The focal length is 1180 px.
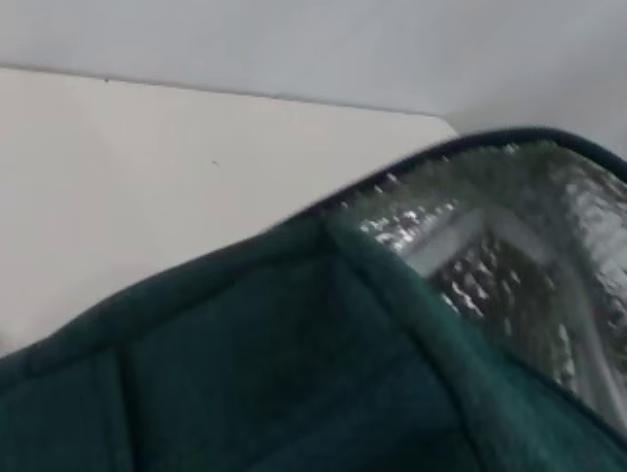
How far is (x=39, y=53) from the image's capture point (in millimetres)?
496

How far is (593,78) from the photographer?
3.165 ft

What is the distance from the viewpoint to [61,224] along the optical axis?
46.1 centimetres

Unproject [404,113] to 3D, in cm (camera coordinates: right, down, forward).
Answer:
(6.2, -8.3, 80.7)

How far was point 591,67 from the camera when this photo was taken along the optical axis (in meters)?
0.93

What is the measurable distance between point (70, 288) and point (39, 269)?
0.046 ft

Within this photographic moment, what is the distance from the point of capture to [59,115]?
0.50 m

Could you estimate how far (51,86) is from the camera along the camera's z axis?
51.1 cm

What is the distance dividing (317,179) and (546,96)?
1.167ft

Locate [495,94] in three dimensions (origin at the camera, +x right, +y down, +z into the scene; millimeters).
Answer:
(134, -104, 871)

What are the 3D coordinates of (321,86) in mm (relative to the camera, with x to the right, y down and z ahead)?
(4, -86, 686)

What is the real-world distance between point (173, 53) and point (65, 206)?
0.12 metres

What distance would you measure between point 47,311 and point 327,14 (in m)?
0.25

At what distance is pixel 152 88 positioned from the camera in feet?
1.88

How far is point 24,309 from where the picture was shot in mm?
417

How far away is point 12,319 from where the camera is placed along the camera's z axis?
0.41 metres

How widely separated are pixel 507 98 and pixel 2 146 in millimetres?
508
